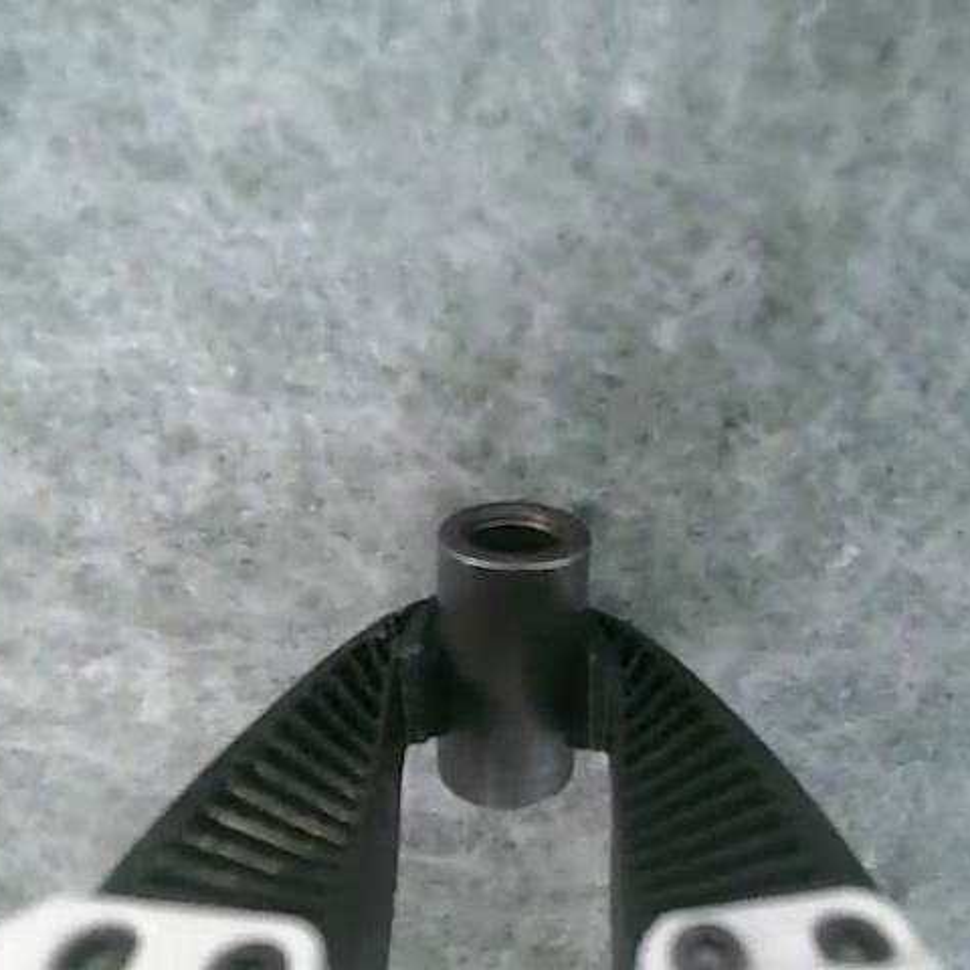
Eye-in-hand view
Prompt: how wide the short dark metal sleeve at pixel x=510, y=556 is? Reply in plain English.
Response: The width of the short dark metal sleeve at pixel x=510, y=556 is 0.7 in.

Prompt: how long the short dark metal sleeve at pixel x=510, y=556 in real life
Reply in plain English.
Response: Physically, the short dark metal sleeve at pixel x=510, y=556 is about 1.5 in in length.

